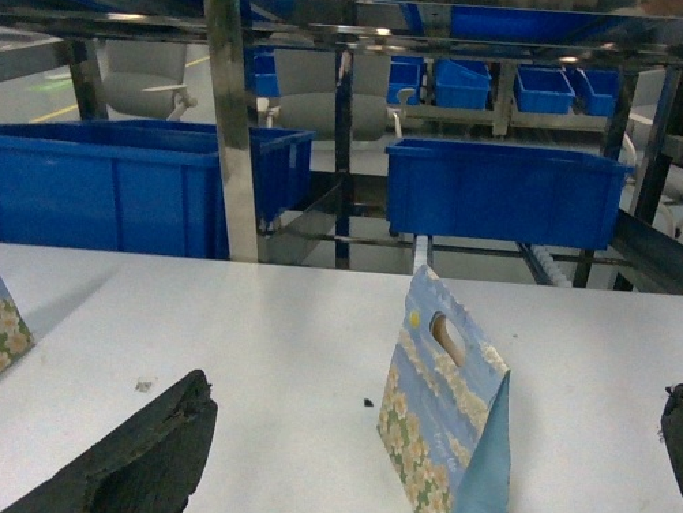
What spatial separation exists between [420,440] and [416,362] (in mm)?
54

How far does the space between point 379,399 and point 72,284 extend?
0.408 metres

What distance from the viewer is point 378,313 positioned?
2.007ft

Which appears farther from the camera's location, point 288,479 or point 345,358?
point 345,358

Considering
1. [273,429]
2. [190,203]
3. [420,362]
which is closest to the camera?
[420,362]

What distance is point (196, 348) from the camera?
563 mm

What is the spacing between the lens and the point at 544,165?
0.984m

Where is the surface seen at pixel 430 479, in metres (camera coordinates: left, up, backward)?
(-0.060, -0.151, -0.361)

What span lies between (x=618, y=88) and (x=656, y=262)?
1.426 feet

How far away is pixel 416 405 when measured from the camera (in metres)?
0.384

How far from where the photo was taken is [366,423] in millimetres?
461

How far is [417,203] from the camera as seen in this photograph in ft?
3.454

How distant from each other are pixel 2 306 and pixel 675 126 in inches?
46.47

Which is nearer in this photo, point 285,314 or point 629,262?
point 285,314

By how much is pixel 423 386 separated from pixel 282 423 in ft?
0.489

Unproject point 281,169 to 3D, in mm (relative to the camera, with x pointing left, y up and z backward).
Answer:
(116, 168, -1084)

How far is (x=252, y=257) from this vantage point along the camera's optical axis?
0.710 meters

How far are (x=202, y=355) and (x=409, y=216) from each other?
0.606 metres

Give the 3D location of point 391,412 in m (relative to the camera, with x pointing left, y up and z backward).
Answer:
(-0.039, -0.122, -0.421)

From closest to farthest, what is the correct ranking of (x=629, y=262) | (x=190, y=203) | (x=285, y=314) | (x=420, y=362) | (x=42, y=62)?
(x=420, y=362) → (x=285, y=314) → (x=190, y=203) → (x=629, y=262) → (x=42, y=62)

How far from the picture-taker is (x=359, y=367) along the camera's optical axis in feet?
1.731

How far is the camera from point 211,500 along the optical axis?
0.403 metres

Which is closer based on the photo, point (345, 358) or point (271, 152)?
point (345, 358)
